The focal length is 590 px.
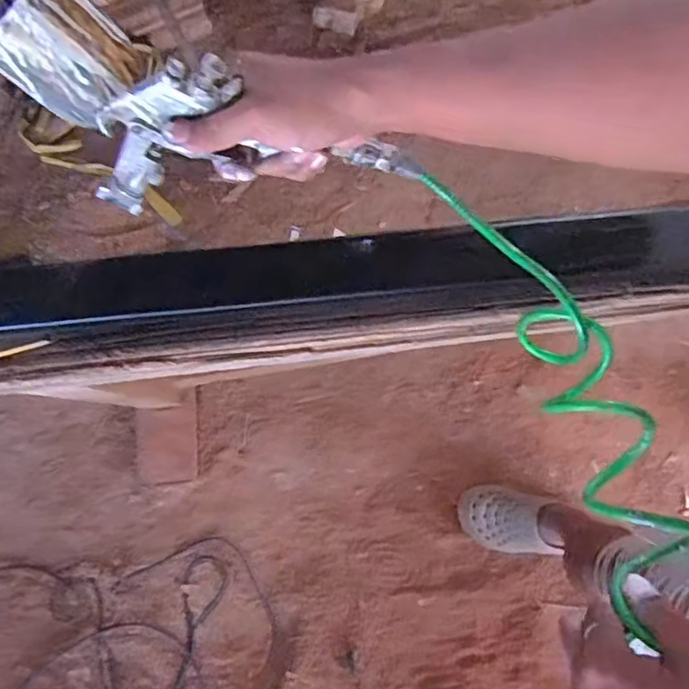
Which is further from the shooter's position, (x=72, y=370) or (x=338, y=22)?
(x=338, y=22)

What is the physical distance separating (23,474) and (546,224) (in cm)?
121.8

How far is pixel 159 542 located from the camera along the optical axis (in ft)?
4.094

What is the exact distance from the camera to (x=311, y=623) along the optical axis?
1.209 m

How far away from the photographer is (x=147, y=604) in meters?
1.217

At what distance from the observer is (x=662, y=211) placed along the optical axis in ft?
1.792

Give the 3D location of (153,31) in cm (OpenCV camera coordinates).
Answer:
(-44.3, -72.6, 137.4)

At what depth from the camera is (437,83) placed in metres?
0.369

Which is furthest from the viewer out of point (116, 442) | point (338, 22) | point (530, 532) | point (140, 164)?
point (338, 22)

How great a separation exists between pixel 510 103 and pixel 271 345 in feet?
1.068

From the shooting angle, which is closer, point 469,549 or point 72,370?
point 72,370

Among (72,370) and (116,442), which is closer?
(72,370)

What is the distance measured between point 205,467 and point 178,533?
0.146 m

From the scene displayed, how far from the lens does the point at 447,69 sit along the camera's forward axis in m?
0.368

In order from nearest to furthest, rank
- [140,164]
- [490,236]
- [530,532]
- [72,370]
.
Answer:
1. [140,164]
2. [490,236]
3. [72,370]
4. [530,532]

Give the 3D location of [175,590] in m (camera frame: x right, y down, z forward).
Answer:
(-0.350, 0.511, 1.224)

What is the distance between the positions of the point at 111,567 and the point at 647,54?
4.208 ft

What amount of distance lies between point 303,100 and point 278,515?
104.5 centimetres

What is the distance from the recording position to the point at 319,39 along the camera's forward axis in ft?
4.832

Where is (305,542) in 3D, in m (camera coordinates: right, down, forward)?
(-0.083, 0.423, 1.262)

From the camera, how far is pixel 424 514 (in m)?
1.272

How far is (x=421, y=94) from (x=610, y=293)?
0.337m

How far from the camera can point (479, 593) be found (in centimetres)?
122.7
